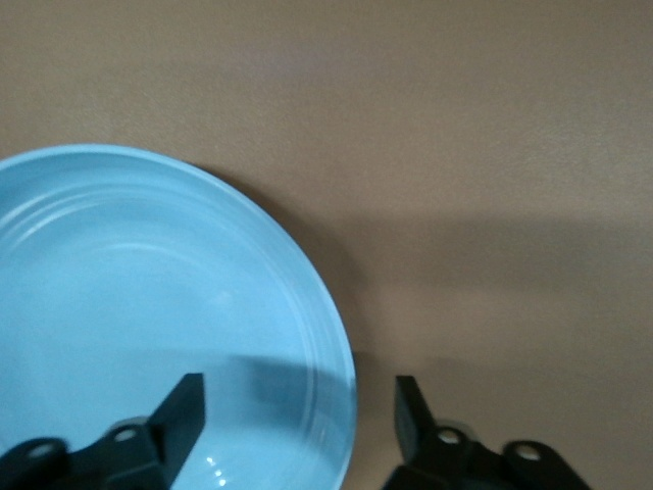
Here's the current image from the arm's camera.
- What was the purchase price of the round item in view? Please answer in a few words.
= Cannot be determined from the photo.
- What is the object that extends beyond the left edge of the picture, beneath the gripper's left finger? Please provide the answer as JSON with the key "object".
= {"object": "plate"}
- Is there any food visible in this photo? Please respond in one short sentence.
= No, there is no food visible.
- Need depth of the blue plate at (134, 306) from the camera. [centimeters] Number only.
= 17.0
